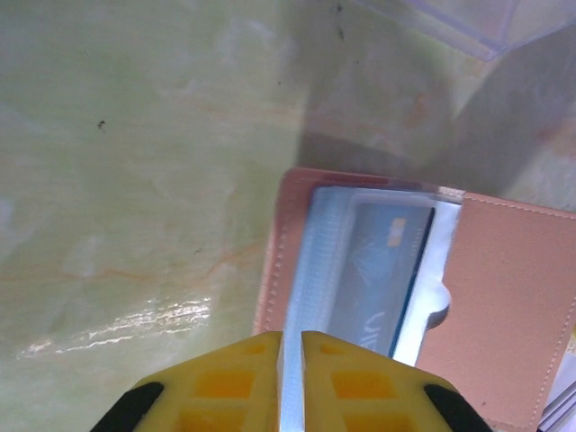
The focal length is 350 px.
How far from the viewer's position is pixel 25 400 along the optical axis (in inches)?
3.57

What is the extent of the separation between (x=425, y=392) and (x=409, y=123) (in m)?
0.112

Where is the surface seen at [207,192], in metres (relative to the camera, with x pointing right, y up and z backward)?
(-0.024, 0.007, -0.104)

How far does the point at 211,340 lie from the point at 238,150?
0.064 m

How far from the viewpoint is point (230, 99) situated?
100mm

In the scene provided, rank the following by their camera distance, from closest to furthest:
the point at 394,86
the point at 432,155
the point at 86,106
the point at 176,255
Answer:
the point at 86,106 < the point at 176,255 < the point at 394,86 < the point at 432,155

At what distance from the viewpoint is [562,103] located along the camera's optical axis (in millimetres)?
225

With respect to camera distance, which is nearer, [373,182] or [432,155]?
[373,182]

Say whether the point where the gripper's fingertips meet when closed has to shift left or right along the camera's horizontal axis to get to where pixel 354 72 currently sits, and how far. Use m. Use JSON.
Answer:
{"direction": "right", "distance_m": 0.022}

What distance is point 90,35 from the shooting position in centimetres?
7.7

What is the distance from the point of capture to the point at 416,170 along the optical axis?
15.7cm

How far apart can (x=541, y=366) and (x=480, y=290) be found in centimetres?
4.6

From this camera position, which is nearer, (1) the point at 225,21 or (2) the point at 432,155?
(1) the point at 225,21

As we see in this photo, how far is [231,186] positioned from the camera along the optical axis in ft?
0.353

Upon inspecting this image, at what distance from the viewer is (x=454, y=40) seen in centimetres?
14.7

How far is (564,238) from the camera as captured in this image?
14.5cm

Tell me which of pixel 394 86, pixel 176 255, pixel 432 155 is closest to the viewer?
pixel 176 255

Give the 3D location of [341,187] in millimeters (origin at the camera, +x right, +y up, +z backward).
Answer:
(17, 9, -111)

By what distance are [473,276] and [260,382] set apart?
124 mm

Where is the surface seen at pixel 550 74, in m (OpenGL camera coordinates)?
(0.154, 0.083, -0.205)

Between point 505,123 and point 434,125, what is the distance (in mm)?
65

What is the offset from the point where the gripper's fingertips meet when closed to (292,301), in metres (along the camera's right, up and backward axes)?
(0.001, 0.001, -0.024)

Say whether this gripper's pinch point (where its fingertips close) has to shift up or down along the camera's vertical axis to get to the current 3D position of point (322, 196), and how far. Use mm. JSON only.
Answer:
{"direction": "up", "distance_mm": 36}

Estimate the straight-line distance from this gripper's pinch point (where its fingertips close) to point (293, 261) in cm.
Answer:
2.8

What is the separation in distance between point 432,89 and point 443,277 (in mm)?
81

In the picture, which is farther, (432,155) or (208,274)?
(432,155)

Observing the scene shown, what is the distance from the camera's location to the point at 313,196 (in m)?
0.114
